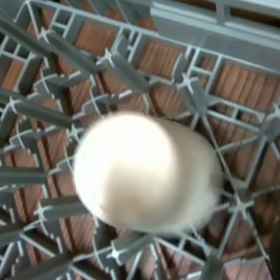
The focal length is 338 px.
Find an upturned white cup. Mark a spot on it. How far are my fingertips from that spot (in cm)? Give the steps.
Where the fingertips would meet: pixel (120, 232), depth ~ 9.5 cm
Upturned white cup: pixel (145, 175), depth ~ 16.3 cm
Ahead = object depth - fingertip depth = 16.3 - 9.5 = 6.8 cm
Right of the fingertips ~ 1.2 cm
Down from the fingertips ~ -0.2 cm
Distance = sqrt(ahead**2 + right**2 + down**2) = sqrt(6.8**2 + 1.2**2 + (-0.2)**2) = 6.9 cm
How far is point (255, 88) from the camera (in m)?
0.263
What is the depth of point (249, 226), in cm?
23.9
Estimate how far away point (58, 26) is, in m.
0.317
